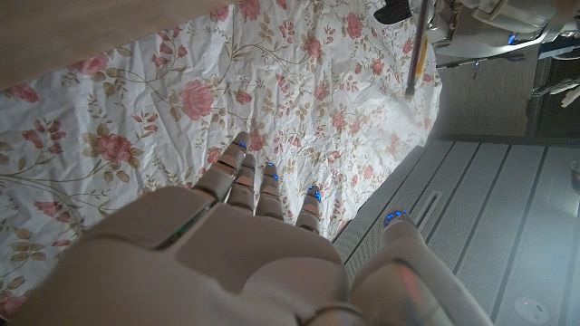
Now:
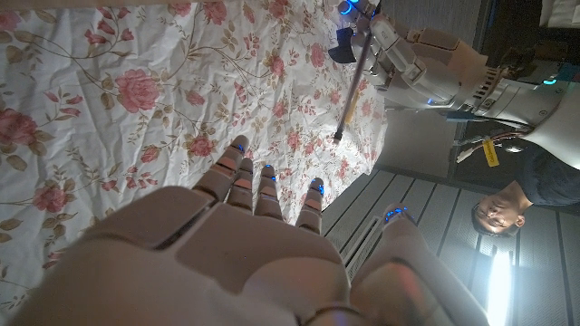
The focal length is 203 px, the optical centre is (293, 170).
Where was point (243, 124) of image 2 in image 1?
[288, 114]
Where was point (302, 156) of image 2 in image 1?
[348, 136]
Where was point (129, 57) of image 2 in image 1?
[186, 71]
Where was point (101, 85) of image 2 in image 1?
[169, 101]
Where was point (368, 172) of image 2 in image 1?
[422, 143]
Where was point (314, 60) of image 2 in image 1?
[351, 31]
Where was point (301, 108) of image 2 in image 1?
[343, 86]
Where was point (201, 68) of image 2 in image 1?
[245, 67]
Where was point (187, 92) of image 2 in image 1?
[236, 93]
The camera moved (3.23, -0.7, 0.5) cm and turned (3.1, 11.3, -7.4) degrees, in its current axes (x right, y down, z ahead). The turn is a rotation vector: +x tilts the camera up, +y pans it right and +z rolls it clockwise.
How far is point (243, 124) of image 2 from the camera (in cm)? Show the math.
Match in image 1: (288, 114)
Lens distortion: small
Without the rotation = (288, 114) rotated by (-3.1, -11.3, 7.4) degrees = (254, 122)
Shift in x = 254 − 243 = 11 px
Pixels from centre = 254 − 293 = -39 px
Depth = (focal length × move right − pixels from centre × move ahead) / shift = (203 × 3.23 − (-39) × 0.5) / 11 = (655.69 − (-19.5)) / 11 = 675.19 / 11 = 61.4 cm
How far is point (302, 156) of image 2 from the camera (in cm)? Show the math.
Match in image 1: (348, 136)
Lens distortion: small
Without the rotation = (348, 136) rotated by (-3.1, -11.3, 7.4) degrees = (310, 153)
Shift in x = 310 − 302 = 8 px, too small to triangulate
Depth ≈ 80.6 cm
